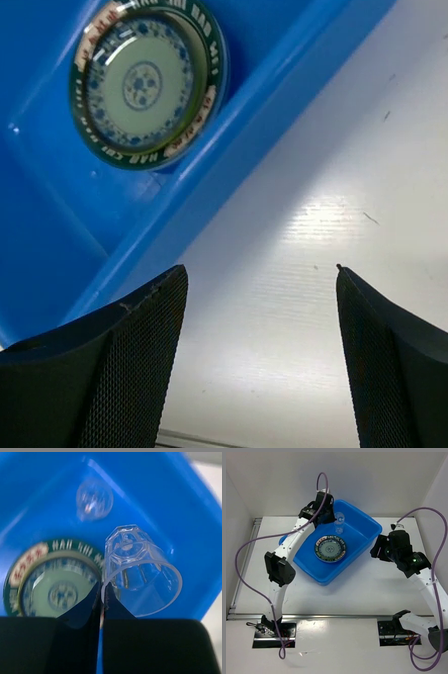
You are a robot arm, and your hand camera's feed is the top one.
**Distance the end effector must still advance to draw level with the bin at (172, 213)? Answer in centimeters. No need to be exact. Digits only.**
11

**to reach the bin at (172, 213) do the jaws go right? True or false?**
false

